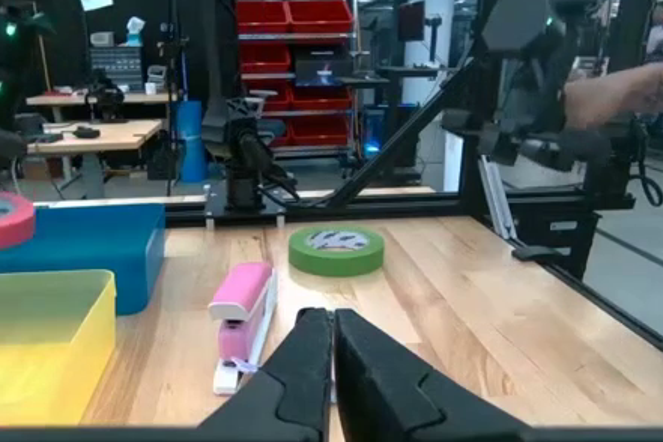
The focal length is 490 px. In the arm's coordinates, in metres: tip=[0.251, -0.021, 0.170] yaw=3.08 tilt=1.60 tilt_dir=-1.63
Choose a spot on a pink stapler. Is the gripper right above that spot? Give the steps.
Pink stapler: at (244, 299)
Spot straight below the gripper: below the picture
Offset right in the picture ≈ -0.044 m
Offset up in the picture ≈ 0.220 m
Picture right, in the arm's axes = (cos(yaw), sin(yaw)) = (cos(3.08), sin(3.08)) = (-0.998, 0.062)
Picture up, in the arm's axes = (-sin(yaw), cos(yaw)) = (-0.062, -0.998)
Move = offset right × picture right + offset up × picture up = -0.044 × (-0.998, 0.062) + 0.220 × (-0.062, -0.998) = (0.030, -0.222) m
Target = tip + move = (0.251, -0.021) + (0.030, -0.222) = (0.281, -0.243) m
Distance to move = √(0.030² + (-0.222)²) = 0.224 m
Lined up (within 0.02 m)? 0.224 ≥ 0.02, so no
